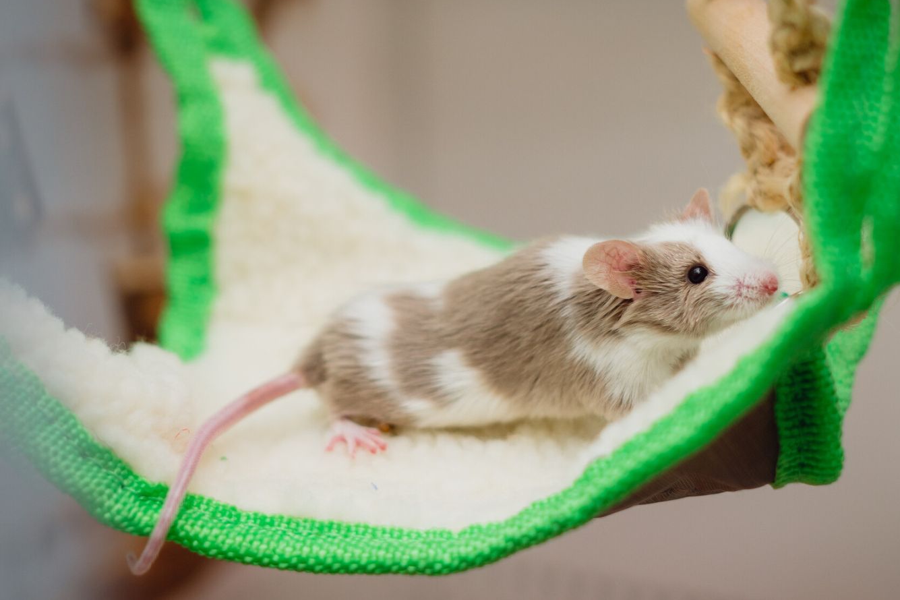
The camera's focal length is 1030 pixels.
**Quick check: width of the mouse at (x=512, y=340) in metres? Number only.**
0.025

